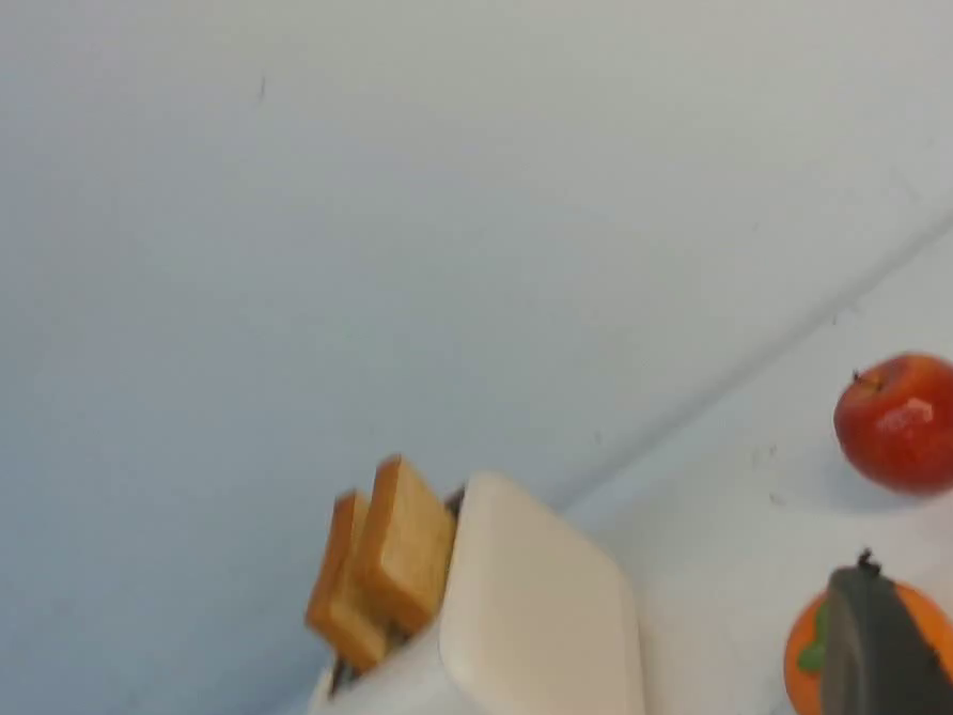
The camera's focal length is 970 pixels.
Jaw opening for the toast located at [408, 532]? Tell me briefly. The width across the toast located at [408, 532] works out to 5.4 cm.
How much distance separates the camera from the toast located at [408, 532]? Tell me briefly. The toast located at [408, 532] sits 54.3 cm from the camera.
